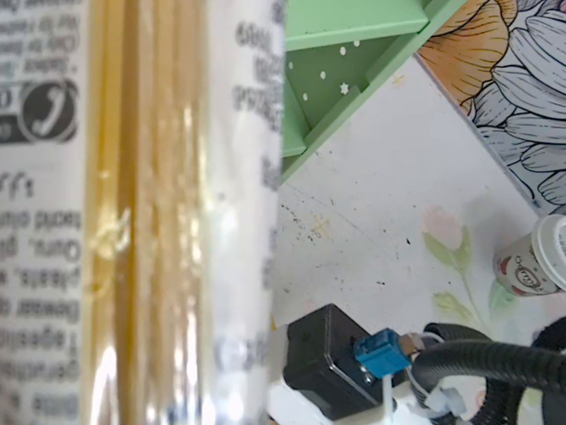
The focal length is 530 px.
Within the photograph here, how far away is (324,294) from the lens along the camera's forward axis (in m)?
0.569

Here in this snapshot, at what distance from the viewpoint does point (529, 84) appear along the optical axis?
2.425 ft

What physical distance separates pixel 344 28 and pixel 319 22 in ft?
0.048

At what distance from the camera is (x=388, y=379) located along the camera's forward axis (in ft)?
0.821

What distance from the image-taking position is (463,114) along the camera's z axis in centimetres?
73.8

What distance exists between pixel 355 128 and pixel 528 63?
8.71 inches

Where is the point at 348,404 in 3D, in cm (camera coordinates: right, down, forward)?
(2.2, 7.1, 24.7)

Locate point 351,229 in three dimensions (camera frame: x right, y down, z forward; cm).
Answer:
(6.2, 1.2, 61.1)

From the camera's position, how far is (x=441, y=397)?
26.2 centimetres

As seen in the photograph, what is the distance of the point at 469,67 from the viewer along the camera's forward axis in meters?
0.780

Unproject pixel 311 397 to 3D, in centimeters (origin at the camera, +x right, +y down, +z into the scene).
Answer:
(0.8, 7.0, 24.7)

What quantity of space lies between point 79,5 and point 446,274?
61.9 centimetres

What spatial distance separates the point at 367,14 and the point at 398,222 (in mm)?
348

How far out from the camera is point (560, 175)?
76.3 cm

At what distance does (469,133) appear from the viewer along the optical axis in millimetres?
730

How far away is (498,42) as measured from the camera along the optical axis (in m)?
0.741

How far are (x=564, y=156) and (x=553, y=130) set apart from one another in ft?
0.100
